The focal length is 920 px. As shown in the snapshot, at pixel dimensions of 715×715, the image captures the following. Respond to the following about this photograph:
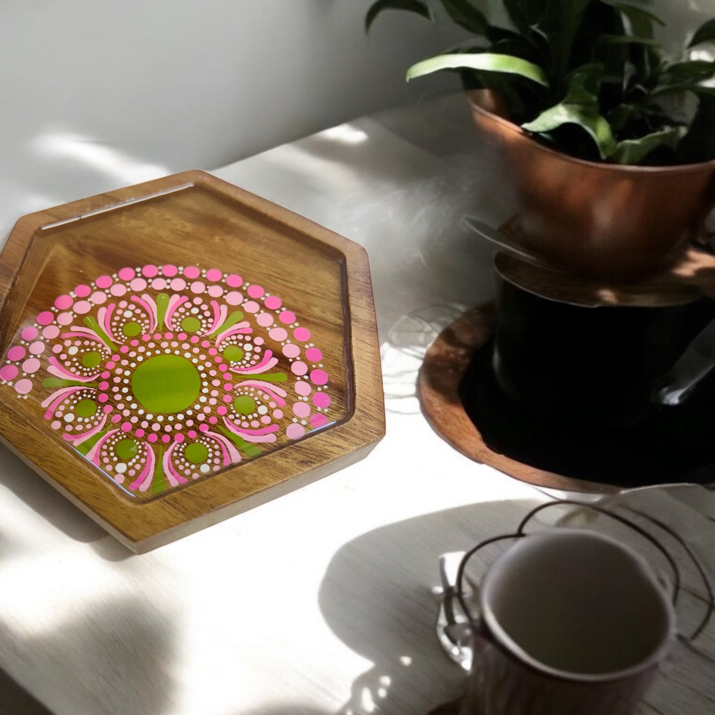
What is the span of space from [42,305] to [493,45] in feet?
1.31

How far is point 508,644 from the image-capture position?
0.38 m

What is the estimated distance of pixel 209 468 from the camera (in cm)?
60

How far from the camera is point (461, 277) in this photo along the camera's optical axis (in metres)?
0.80

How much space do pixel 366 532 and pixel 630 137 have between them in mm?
349

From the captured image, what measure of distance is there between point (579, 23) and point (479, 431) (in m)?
0.31

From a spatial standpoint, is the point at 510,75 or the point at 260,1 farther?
the point at 260,1

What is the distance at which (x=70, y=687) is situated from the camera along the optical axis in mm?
494

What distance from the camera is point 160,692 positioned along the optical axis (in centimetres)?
49

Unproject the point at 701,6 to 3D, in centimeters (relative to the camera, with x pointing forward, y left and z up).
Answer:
(84, -31, 32)

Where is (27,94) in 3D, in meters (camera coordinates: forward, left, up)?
(0.79, 0.28, 0.22)

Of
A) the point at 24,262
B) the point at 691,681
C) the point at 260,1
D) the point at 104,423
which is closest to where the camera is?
the point at 691,681

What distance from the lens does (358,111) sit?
105 cm

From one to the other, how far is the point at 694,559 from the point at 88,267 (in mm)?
497

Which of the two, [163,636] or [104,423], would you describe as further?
[104,423]

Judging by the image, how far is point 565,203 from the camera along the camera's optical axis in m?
0.64

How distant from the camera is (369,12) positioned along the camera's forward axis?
84 centimetres

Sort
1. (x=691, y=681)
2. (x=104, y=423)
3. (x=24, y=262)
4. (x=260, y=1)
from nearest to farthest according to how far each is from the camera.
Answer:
(x=691, y=681) < (x=104, y=423) < (x=24, y=262) < (x=260, y=1)

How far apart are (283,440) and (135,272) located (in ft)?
0.70

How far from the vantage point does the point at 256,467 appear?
0.59 m

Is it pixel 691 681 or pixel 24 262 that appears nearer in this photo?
pixel 691 681

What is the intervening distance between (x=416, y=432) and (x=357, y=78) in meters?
0.51

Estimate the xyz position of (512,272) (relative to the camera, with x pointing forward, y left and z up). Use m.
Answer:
(0.66, -0.11, 0.06)
